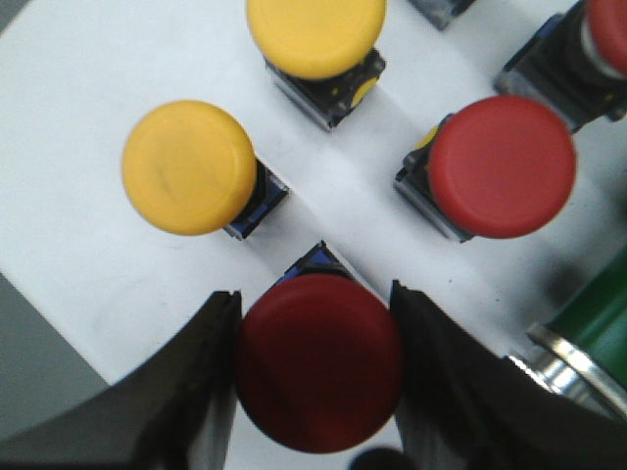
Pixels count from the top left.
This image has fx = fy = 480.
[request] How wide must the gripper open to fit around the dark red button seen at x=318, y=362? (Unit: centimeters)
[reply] 3.7 cm
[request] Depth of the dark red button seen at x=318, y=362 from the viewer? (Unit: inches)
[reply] 4.0 in
